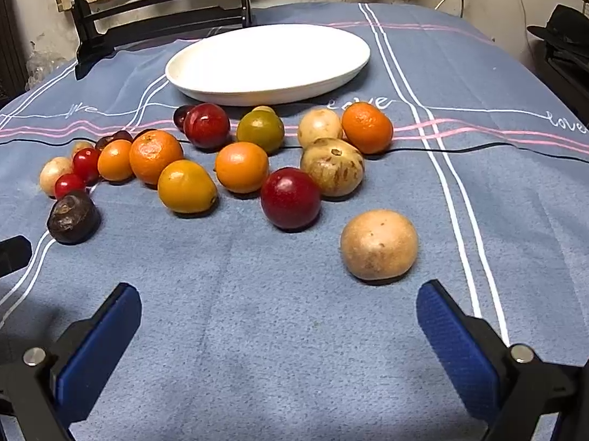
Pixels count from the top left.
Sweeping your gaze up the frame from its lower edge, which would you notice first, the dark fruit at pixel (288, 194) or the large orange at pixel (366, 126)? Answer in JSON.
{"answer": "the dark fruit"}
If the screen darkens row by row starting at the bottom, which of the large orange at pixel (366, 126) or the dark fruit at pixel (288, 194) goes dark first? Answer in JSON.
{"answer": "the dark fruit"}
